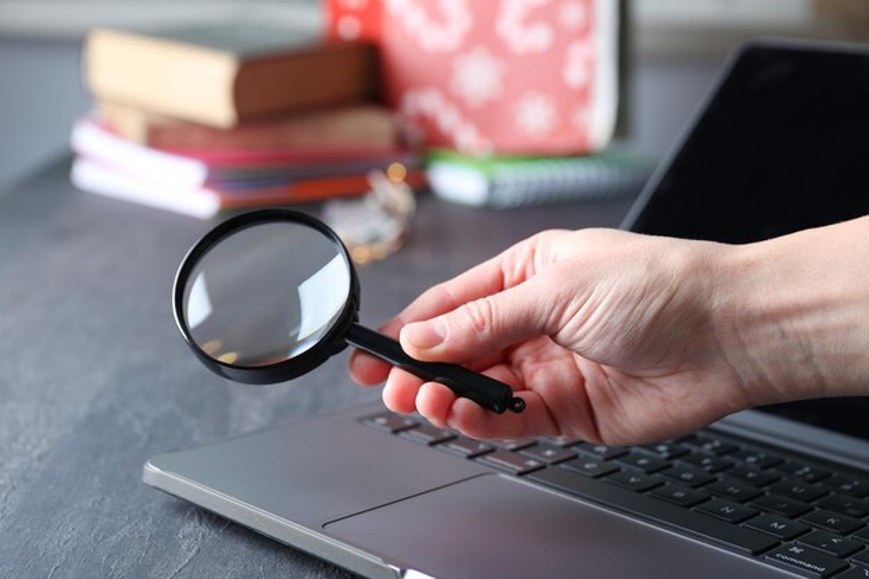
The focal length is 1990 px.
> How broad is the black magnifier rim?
roughly 6.6 cm
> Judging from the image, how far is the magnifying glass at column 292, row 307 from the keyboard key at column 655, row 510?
roughly 15.5 cm
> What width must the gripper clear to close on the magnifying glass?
roughly 6.2 cm
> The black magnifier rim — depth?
roughly 70.8 cm
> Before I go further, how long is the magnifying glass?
roughly 13.4 cm
